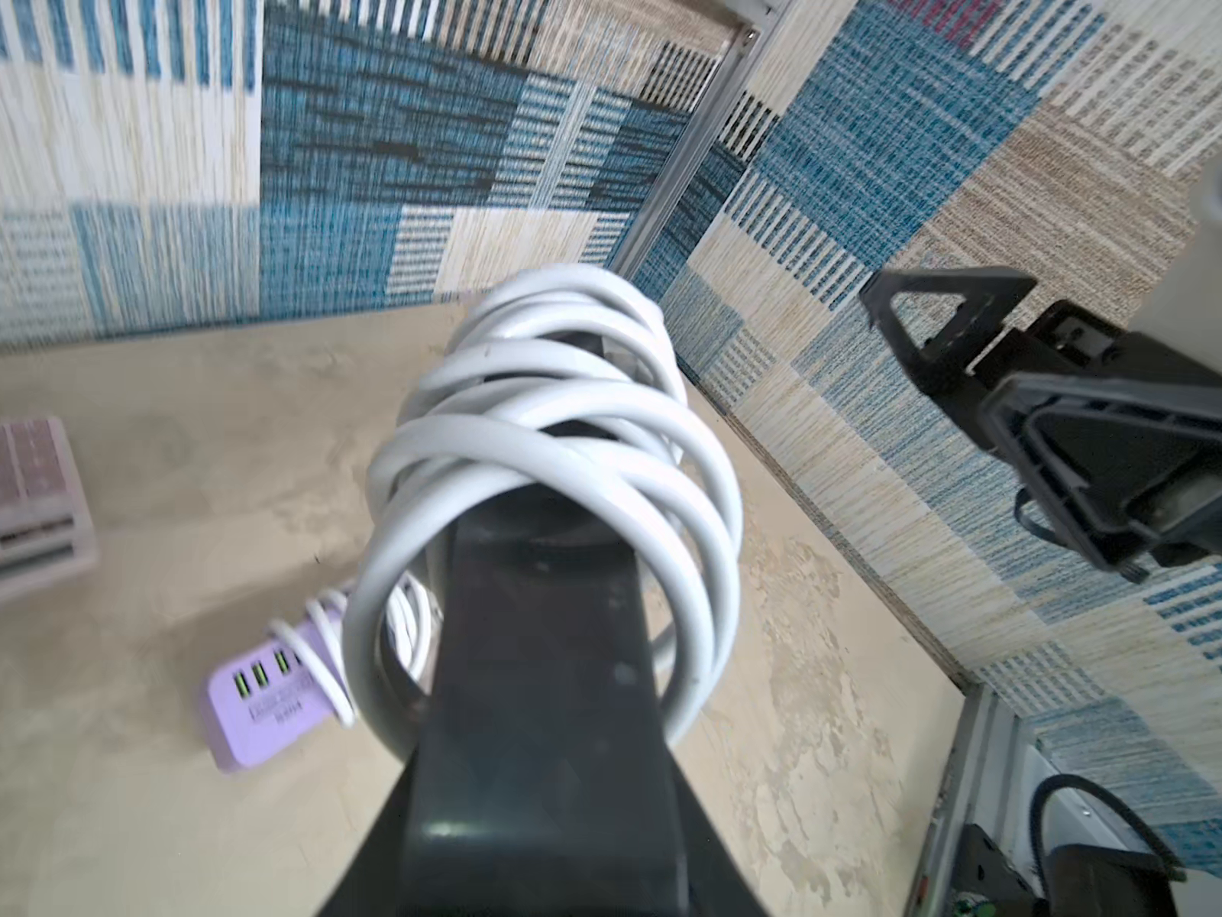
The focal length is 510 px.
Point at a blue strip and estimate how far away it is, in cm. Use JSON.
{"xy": [59, 49], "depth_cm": 29.0}
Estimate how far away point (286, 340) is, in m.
0.483
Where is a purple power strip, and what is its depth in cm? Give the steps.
Pixel: (263, 704)
Edge pixels: (226, 662), (284, 748)
Size in pixels = √((284 - 226)² + (748 - 662)²) = 104 px
Physical size ≈ 5.0 cm
Depth = focal length × physical size / size in pixels = 510 × 5.0 / 104 = 24.5 cm
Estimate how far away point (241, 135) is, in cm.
38.7
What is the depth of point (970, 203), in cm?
53.9
